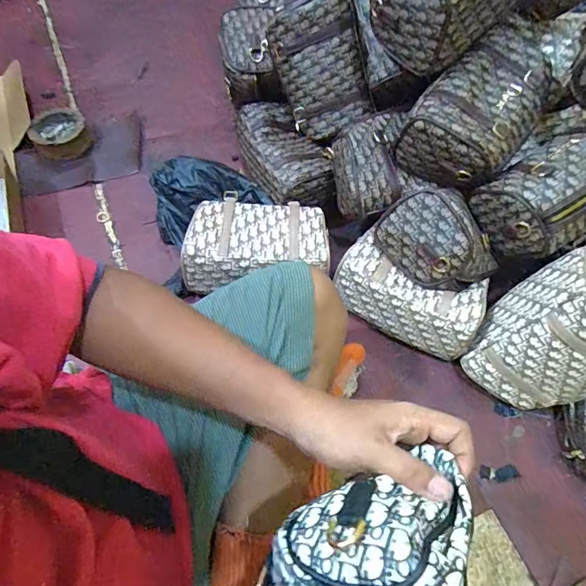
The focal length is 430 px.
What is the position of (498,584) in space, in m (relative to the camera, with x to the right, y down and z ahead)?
(0.273, 0.386, 0.571)

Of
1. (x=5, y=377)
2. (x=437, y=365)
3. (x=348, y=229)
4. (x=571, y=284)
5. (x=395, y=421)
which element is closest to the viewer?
(x=5, y=377)

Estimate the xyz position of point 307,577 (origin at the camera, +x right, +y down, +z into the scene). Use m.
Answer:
(0.008, 0.171, 0.258)

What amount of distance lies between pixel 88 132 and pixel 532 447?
3.365ft

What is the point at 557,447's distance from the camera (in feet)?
2.16

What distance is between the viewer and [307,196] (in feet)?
2.56

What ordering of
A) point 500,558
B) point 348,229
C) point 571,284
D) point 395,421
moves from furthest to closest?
point 348,229, point 500,558, point 571,284, point 395,421

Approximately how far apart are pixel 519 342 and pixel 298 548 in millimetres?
451

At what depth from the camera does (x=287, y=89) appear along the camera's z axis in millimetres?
795

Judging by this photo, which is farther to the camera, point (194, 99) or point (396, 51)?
point (194, 99)

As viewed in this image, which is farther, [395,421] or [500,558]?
[500,558]

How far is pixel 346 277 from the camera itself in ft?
2.19

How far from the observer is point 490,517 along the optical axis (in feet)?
1.99

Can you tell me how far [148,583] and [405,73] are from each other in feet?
2.30

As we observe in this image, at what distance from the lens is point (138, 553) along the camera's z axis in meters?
0.32

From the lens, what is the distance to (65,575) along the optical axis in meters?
0.24

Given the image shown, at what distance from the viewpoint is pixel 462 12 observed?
0.55 metres

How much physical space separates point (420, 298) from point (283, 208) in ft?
0.87

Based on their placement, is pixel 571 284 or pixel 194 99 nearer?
pixel 571 284

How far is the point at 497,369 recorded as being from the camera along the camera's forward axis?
629 millimetres

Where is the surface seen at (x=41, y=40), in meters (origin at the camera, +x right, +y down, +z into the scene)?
(-0.704, -0.708, 1.205)

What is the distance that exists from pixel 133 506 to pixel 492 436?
0.54 m

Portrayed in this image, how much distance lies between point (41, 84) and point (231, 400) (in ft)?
3.85
